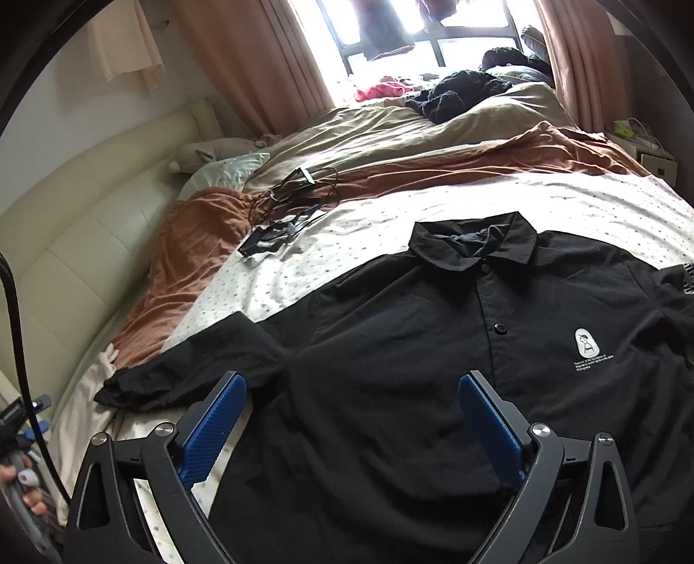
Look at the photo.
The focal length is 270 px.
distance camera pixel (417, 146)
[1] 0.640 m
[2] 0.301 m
1
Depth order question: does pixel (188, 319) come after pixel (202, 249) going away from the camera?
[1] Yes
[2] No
2
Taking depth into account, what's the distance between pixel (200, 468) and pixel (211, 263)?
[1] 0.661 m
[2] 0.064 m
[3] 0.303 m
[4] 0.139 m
1
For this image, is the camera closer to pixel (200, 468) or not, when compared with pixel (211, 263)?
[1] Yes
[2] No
1
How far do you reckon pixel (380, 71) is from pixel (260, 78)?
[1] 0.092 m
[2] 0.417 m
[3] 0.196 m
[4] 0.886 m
4
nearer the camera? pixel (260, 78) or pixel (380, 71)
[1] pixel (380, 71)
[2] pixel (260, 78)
2
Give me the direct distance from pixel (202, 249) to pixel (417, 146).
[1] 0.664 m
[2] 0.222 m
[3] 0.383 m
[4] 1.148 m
1
